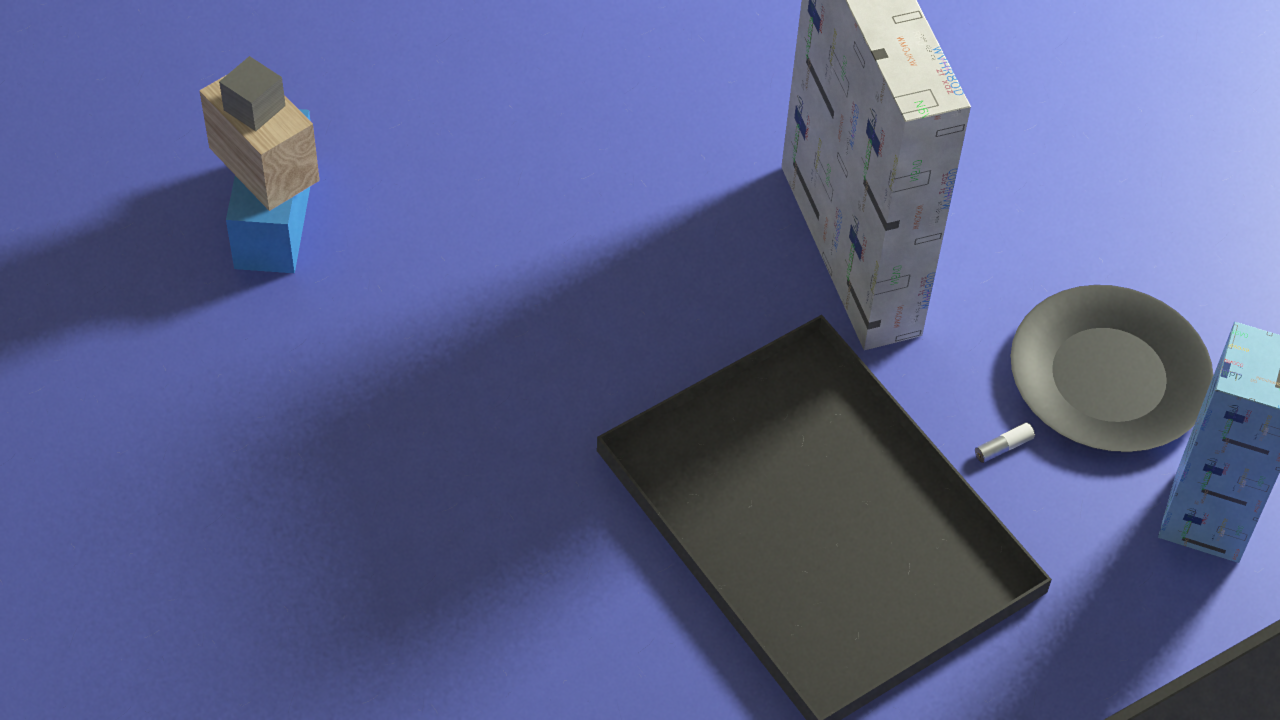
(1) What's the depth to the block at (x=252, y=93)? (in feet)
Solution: ~6.6 ft.
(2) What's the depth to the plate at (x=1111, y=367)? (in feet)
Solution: ~6.9 ft.
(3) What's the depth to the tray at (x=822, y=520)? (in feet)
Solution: ~6.6 ft.
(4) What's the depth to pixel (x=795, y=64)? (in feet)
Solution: ~6.9 ft.
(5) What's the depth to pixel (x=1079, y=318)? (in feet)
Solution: ~7.0 ft.
